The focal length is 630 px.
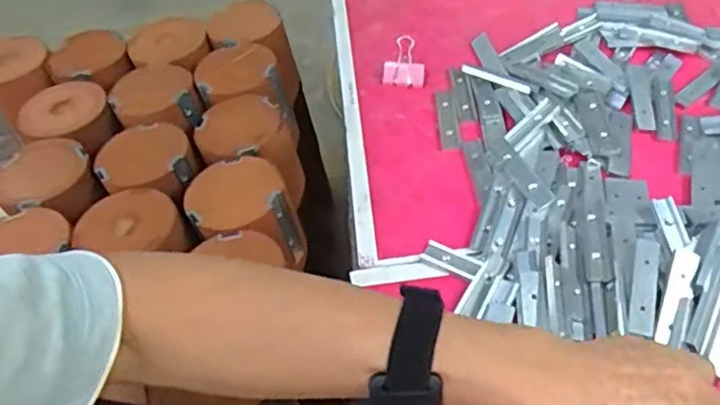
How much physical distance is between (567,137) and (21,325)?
1.398ft

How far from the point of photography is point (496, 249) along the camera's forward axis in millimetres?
487

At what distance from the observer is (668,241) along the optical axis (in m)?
0.457

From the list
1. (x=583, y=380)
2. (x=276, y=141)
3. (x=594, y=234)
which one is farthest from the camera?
(x=276, y=141)

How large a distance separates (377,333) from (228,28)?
479 millimetres

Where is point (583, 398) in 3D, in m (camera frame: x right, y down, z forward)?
(0.108, 0.095, 0.295)

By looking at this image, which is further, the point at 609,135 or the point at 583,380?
the point at 609,135

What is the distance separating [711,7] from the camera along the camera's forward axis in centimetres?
66.8

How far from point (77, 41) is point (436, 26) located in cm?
37.1

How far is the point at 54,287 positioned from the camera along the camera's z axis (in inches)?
11.42

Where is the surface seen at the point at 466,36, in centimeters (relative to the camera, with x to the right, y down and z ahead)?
(11.9, -18.4, 68.8)

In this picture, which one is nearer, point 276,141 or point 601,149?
point 601,149

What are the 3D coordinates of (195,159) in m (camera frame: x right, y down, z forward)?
(-0.139, -0.038, 0.579)

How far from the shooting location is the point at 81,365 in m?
0.286

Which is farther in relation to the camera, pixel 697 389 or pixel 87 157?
pixel 87 157

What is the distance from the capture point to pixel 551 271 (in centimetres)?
45.0

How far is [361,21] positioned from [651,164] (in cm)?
35.4

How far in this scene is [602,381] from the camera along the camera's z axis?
30.0 centimetres

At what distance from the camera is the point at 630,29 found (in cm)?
64.0

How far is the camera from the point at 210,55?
2.190 ft

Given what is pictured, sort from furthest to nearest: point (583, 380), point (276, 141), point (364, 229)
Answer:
point (276, 141)
point (364, 229)
point (583, 380)

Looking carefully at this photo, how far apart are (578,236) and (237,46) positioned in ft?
1.285

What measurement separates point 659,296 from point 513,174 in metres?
0.156
